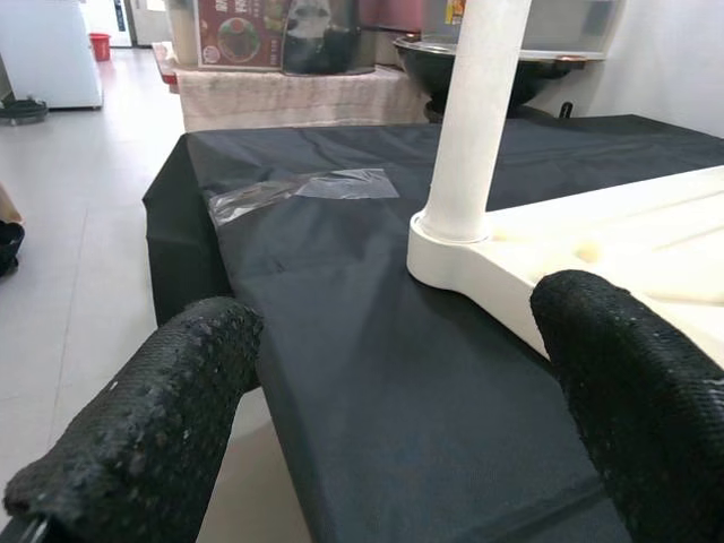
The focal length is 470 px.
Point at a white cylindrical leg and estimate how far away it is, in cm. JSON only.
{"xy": [493, 23], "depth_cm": 24.5}
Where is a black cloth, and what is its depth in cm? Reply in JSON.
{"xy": [425, 429], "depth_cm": 20.8}
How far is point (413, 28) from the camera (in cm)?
112.0
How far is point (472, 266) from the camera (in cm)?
28.4
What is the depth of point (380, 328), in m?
0.267
